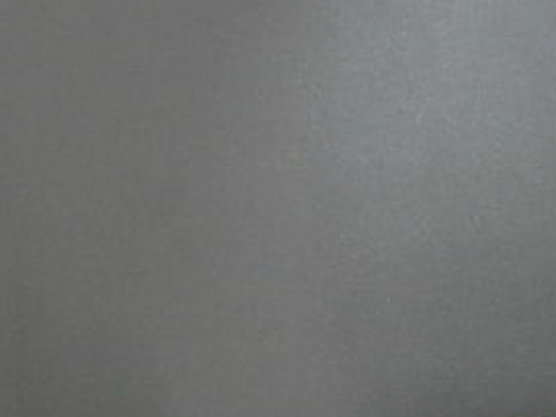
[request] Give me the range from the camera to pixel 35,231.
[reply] 281 millimetres
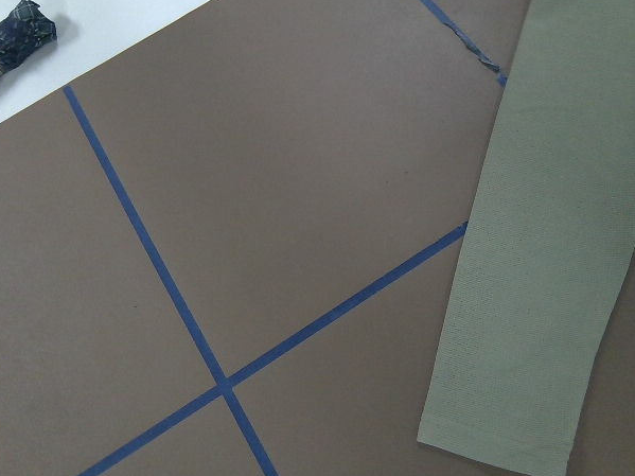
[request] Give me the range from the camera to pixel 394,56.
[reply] 537 millimetres
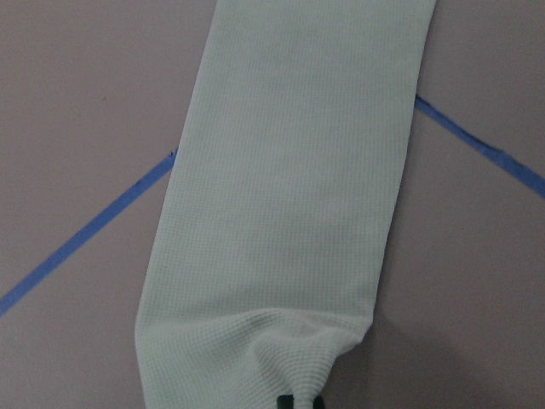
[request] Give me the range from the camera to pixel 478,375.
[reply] 187 millimetres
